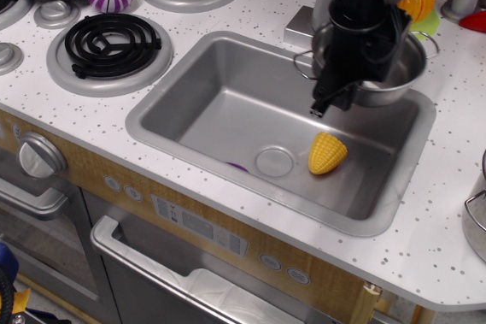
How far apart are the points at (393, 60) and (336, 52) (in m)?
0.041
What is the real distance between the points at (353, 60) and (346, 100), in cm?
4.4
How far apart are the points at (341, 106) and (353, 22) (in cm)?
10.4
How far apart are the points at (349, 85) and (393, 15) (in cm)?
6.5
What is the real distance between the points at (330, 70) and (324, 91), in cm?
2.1
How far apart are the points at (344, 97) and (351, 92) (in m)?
0.008
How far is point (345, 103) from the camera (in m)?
0.427
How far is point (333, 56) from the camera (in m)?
0.400
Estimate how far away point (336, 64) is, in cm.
39.8
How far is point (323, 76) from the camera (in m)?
0.393
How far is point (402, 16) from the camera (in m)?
0.363
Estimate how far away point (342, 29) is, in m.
0.364
